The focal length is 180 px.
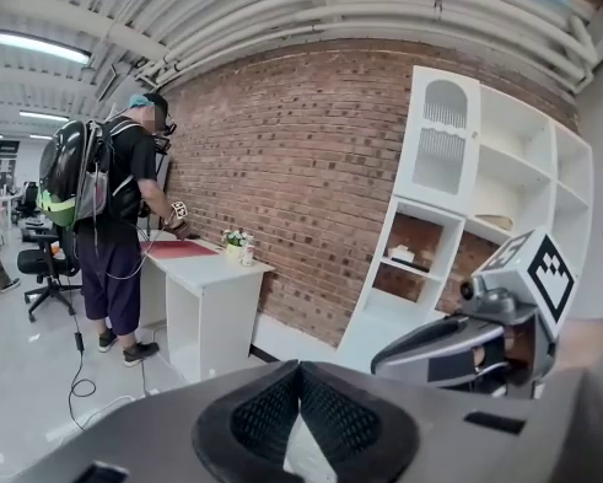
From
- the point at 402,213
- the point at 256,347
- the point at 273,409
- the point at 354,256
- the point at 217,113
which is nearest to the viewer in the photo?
the point at 273,409

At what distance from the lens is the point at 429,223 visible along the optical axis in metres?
0.894

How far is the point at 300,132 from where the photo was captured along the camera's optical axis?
119.2 centimetres

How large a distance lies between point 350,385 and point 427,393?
0.035 metres

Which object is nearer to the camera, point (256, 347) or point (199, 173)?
point (256, 347)

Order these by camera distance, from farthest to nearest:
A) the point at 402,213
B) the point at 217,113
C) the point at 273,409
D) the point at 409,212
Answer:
the point at 217,113 > the point at 402,213 > the point at 409,212 > the point at 273,409

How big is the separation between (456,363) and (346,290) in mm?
1006

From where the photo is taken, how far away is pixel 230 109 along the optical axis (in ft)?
4.758

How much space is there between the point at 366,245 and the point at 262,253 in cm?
70.5

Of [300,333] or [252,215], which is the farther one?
[252,215]

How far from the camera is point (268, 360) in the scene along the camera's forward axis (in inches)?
48.26

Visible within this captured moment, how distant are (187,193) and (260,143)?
0.913 meters

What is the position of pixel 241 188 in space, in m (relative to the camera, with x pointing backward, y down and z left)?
(-1.373, -0.411, 0.454)

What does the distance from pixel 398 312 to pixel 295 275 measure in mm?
660

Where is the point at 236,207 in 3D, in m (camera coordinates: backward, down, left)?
(-1.391, -0.273, 0.499)

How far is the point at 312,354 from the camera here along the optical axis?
112.3 centimetres

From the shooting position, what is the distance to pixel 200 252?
3.670 feet

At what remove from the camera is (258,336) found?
1.267 m

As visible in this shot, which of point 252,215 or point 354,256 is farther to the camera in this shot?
point 252,215

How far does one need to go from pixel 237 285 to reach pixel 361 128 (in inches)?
45.93

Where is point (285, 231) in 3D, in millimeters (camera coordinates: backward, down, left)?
(-1224, -66, 105)

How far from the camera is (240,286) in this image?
3.119 ft

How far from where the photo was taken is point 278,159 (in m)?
1.253
